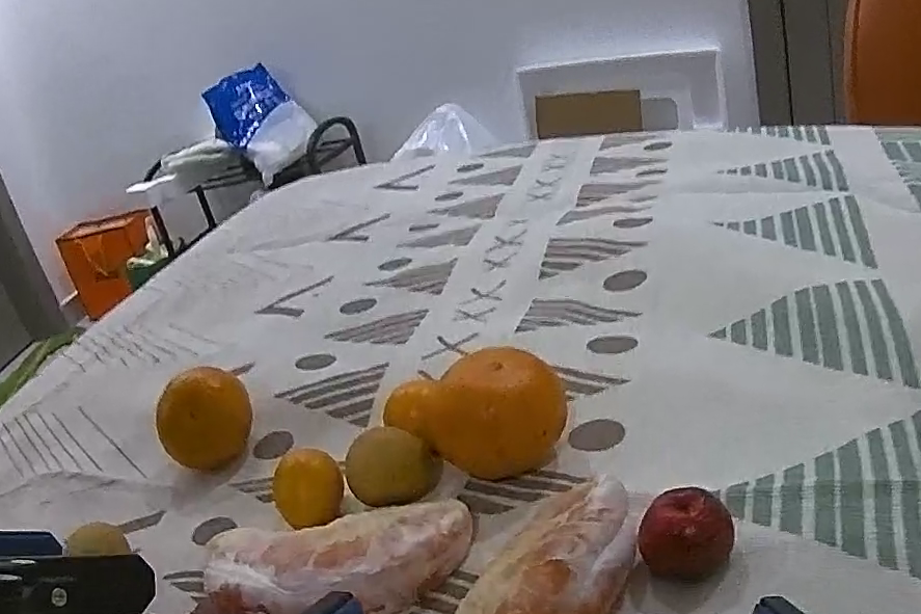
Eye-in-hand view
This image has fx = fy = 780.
Query: If a tool sweeps the peeled citrus segment leftward in the camera image, does the peeled citrus segment get closer to the small red fruit at (685, 532)?
[A] yes [B] no
Result: [B]
Query: Suppose the frame gets spun around a half turn. Would the small red fruit at (685, 532) then be to the right or left of the peeled citrus segment?
[A] left [B] right
Result: [A]
